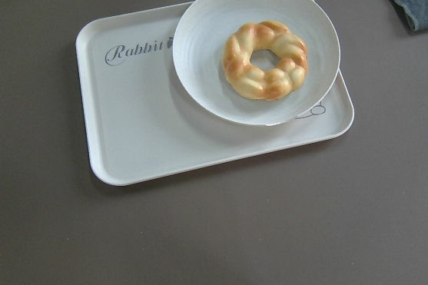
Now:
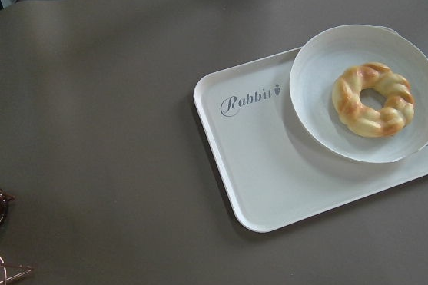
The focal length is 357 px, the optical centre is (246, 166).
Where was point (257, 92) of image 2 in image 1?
[148, 43]
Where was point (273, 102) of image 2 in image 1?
[162, 55]
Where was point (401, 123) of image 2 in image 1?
[286, 86]
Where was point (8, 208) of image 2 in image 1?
out of view
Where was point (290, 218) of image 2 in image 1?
[152, 175]
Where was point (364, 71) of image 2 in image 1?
[259, 28]
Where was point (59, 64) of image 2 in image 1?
out of view
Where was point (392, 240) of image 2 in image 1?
[257, 209]
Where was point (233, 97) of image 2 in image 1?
[122, 47]
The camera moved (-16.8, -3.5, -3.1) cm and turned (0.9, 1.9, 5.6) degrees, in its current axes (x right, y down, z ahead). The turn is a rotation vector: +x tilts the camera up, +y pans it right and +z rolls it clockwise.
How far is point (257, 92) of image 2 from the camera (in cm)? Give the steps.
In image 1: (148, 43)
Lens distortion: small
Corrected for the turn = (148, 43) rotated by (-0.9, -1.9, -5.6) degrees = (124, 59)
Parallax in x = 124 - 257 = -133 px
Pixels from centre = 124 - 246 = -122 px
Depth = (focal length * move right - pixels from centre * move ahead) / parallax = (357 * (-16.8) - (-122) * (-3.1)) / (-133) = (-5997.6 - 378.2) / (-133) = -6375.8 / (-133) = 47.9 cm
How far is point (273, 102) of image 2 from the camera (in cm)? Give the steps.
In image 1: (162, 55)
Lens distortion: small
Corrected for the turn = (162, 55) rotated by (-0.9, -1.9, -5.6) degrees = (140, 69)
Parallax in x = 140 - 273 = -133 px
Pixels from centre = 140 - 246 = -106 px
Depth = (focal length * move right - pixels from centre * move ahead) / parallax = (357 * (-16.8) - (-106) * (-3.1)) / (-133) = (-5997.6 - 328.6) / (-133) = -6326.2 / (-133) = 47.6 cm
